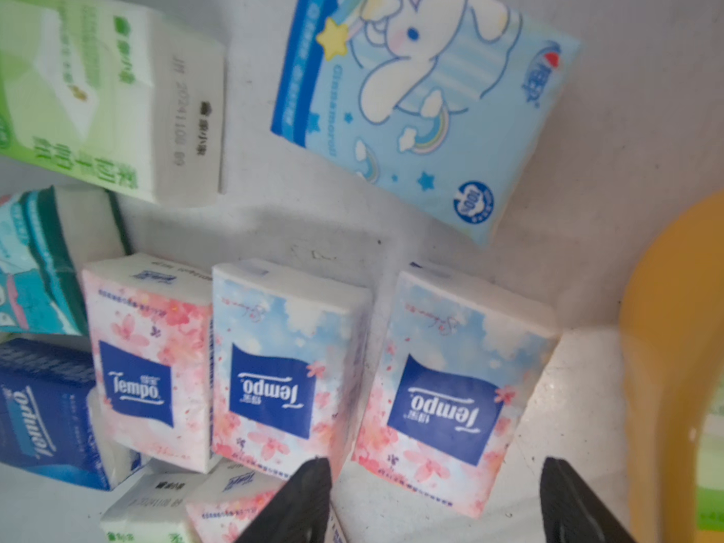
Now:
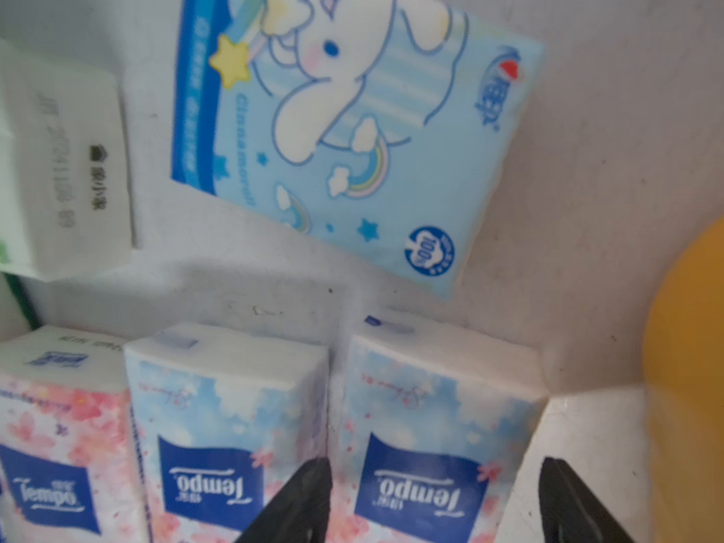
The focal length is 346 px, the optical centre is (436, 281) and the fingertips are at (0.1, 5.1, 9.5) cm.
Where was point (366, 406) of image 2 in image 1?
[407, 331]
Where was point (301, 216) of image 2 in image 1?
[372, 167]
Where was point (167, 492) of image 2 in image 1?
[233, 394]
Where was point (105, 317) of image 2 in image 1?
[186, 250]
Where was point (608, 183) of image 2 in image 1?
[626, 165]
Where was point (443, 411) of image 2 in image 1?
[471, 339]
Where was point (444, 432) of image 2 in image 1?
[470, 358]
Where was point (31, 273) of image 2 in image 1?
[150, 199]
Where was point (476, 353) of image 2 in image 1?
[501, 298]
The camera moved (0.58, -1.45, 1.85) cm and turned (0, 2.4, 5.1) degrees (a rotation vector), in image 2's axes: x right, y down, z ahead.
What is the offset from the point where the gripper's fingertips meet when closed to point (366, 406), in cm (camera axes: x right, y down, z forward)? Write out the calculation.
In image 1: (407, 331)
Lens distortion: small
Without the rotation = (407, 331) rotated by (0, -2.4, -5.1) degrees = (397, 334)
Disparity in y = 334 - 406 = -72 px
Pixels from centre = 334 - 281 = 53 px
Depth = (focal length × move down - pixels from centre × move ahead) / disparity = (346 × (-1.45) - 53 × 1.85) / (-72) = (-501.7 - 98.05) / (-72) = -599.75 / (-72) = 8.3 cm
Right of the camera ≈ -1.7 cm
Down from the camera ≈ 2.8 cm
Offset = (right, down, depth) - fingertips = (-1.7, 2.8, 8.3) - (0.1, 5.1, 9.5) = (-1.8, -2.3, -1.2) cm
Is that point where the fingertips would close? no
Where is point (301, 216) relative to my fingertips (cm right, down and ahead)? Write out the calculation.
In image 1: (372, 167)
Lens distortion: small
Without the rotation = (372, 167) rotated by (0, -2.4, -5.1) degrees = (347, 173)
Disparity in x = 347 - 301 = 46 px
Pixels from centre = 347 - 436 = -89 px
Depth = (focal length × move right - pixels from centre × move ahead) / disparity = (346 × 0.58 - (-89) × 1.85) / 46 = (200.68 - (-164.65)) / 46 = 365.33 / 46 = 7.9 cm
Right of the camera = (x - centre x) × depth / focal length = (301 - 436) × 7.9 / 346 = -3.1 cm
Down from the camera = (y - centre y) × depth / focal length = (216 - 281) × 7.9 / 346 = -1.5 cm
Offset = (right, down, depth) - fingertips = (-3.1, -1.5, 7.9) - (0.1, 5.1, 9.5) = (-3.2, -6.6, -1.6) cm
Is that point where the fingertips would close? no
